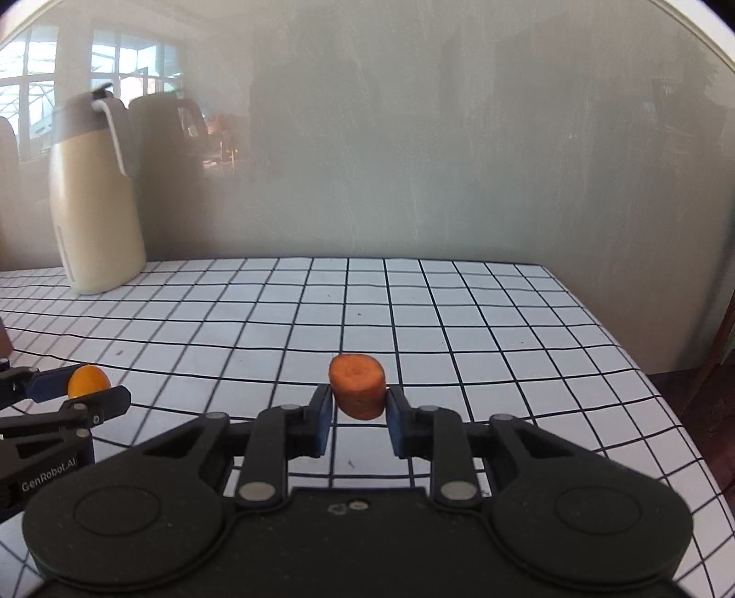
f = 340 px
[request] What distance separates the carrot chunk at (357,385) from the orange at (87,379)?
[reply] ~0.156m.
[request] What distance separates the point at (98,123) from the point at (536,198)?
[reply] ~0.603m.
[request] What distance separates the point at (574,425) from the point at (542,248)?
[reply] ~0.348m.
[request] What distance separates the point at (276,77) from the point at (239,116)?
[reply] ~0.072m.
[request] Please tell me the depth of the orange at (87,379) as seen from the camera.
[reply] ~0.148m.
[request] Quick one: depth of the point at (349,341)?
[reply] ~0.287m.
